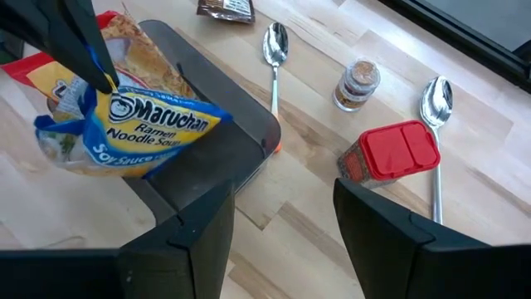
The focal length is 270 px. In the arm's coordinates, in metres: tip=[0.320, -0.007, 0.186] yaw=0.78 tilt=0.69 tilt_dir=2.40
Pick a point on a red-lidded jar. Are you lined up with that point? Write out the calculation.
Red-lidded jar: at (393, 152)
Where the gripper would land, going straight down: (281, 223)
Error right in the image: about 0.098 m
Error up in the image: about 0.056 m
Image right, in the arm's axes = (cos(yaw), sin(yaw)) = (cos(0.78), sin(0.78)) = (0.711, 0.703)
Image up, in the arm's axes = (-sin(yaw), cos(yaw)) = (-0.703, 0.711)
Move = error right * image right + error up * image up = 0.098 * (0.711, 0.703) + 0.056 * (-0.703, 0.711) = (0.030, 0.109) m
Target = tip + move = (0.320, -0.007) + (0.030, 0.109) = (0.350, 0.102) m
Length of the move = sqrt(0.030^2 + 0.109^2) = 0.113 m
Lined up (within 0.02 m)? 0.113 >= 0.02, so no
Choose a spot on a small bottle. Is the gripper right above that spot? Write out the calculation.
Small bottle: at (360, 79)
Where the gripper would land, going straight down: (281, 223)
Error right in the image: about 0.086 m
Error up in the image: about 0.147 m
Image right, in the arm's axes = (cos(yaw), sin(yaw)) = (cos(0.78), sin(0.78)) = (0.711, 0.703)
Image up, in the arm's axes = (-sin(yaw), cos(yaw)) = (-0.703, 0.711)
Move = error right * image right + error up * image up = 0.086 * (0.711, 0.703) + 0.147 * (-0.703, 0.711) = (-0.042, 0.165) m
Target = tip + move = (0.320, -0.007) + (-0.042, 0.165) = (0.278, 0.158) m
Length of the move = sqrt((-0.042)^2 + 0.165^2) = 0.170 m
Lined up (within 0.02 m)? 0.170 >= 0.02, so no
